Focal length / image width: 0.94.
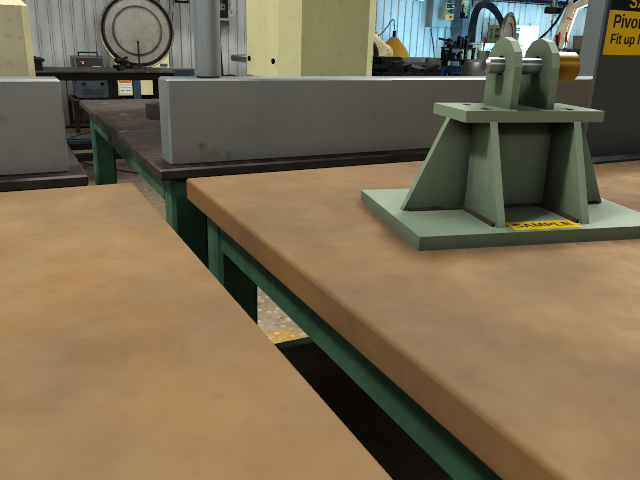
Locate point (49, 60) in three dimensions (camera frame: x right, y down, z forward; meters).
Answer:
(-2.912, -1.932, 6.517)

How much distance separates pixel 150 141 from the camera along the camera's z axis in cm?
78.9

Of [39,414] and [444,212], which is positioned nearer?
[39,414]

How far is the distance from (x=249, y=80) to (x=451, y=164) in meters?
0.287

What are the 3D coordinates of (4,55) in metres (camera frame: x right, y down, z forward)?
(-0.397, -0.232, 0.761)

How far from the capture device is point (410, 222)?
0.435 metres

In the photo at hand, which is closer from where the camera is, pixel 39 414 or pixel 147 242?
pixel 39 414

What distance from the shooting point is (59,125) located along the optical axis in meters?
0.584

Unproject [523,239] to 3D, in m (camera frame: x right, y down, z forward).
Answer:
(0.142, 0.000, 0.423)

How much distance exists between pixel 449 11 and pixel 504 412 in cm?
877.4

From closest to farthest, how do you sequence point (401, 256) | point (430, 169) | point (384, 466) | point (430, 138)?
point (401, 256) < point (430, 169) < point (430, 138) < point (384, 466)

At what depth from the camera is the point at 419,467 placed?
3.802 ft

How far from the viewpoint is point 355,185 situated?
1.915 feet

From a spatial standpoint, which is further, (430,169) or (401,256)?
(430,169)

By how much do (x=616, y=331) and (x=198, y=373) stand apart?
20.3 cm

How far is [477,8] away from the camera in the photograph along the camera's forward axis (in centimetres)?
838.2

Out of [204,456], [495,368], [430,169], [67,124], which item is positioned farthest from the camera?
[67,124]

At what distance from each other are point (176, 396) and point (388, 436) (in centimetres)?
108.7

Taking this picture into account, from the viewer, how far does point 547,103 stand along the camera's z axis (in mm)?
445

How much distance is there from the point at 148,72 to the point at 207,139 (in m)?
3.742

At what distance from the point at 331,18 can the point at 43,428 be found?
0.767 meters

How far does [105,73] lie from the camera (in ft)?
13.107

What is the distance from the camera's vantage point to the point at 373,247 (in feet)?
1.347
